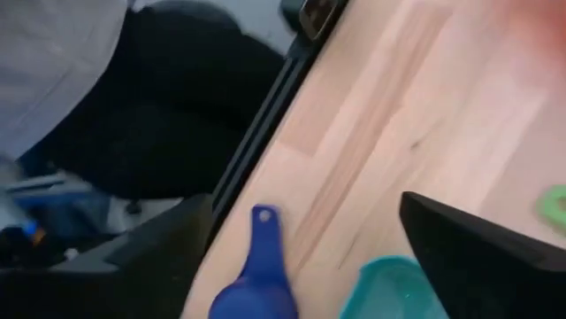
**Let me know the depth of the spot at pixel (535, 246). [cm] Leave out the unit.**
6.8

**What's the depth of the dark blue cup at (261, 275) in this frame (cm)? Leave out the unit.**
27.5

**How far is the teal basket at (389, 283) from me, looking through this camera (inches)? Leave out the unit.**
9.3

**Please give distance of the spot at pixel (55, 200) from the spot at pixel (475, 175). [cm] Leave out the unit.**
100.0

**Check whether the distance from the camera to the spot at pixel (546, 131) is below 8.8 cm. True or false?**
false

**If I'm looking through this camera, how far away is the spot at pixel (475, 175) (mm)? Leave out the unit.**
231

